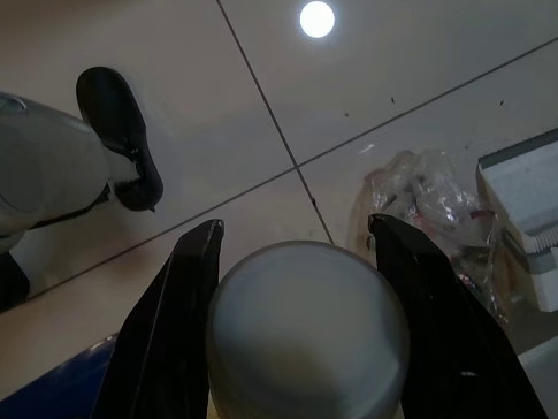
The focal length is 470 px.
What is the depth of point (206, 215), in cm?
60.5
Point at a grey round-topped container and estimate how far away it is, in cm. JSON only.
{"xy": [307, 334], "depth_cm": 7.6}
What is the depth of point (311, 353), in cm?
7.5
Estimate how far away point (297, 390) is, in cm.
7.2
